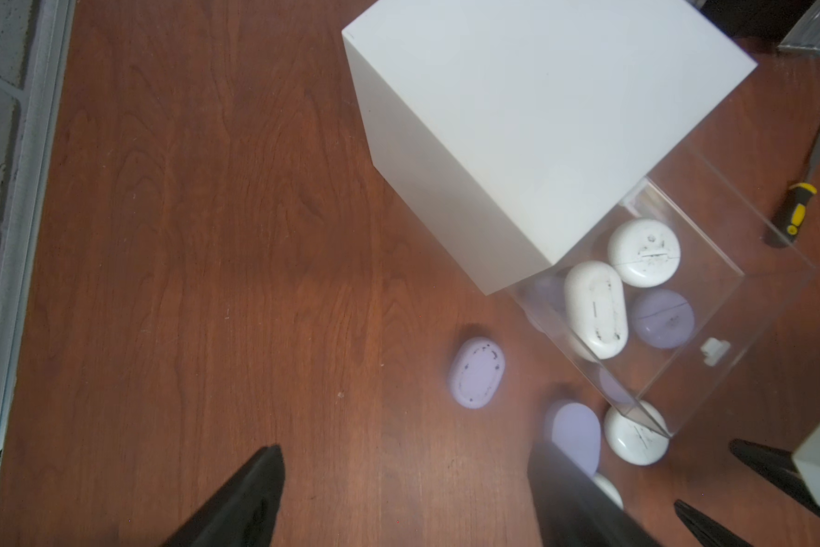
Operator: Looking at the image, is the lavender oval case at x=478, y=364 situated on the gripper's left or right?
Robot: right
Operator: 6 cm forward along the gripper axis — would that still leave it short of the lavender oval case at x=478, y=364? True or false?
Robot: true
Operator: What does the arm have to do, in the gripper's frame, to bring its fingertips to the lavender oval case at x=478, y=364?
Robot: 5.8 cm to the right, 9.5 cm down and 14.0 cm forward
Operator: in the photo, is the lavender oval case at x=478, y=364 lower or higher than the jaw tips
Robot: higher
